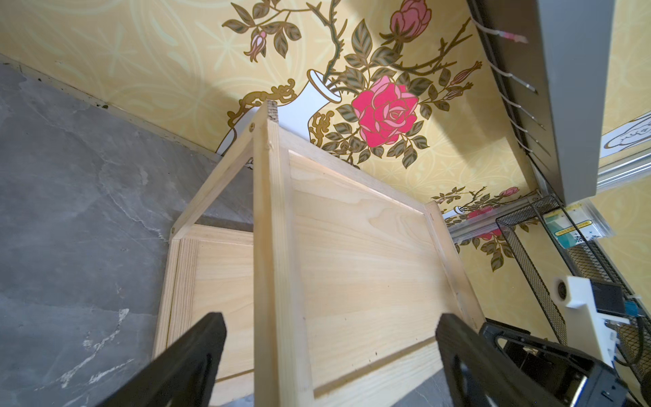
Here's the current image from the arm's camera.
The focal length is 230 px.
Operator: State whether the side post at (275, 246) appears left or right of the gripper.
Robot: Left.
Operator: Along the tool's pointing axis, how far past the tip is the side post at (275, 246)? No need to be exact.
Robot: 4cm.
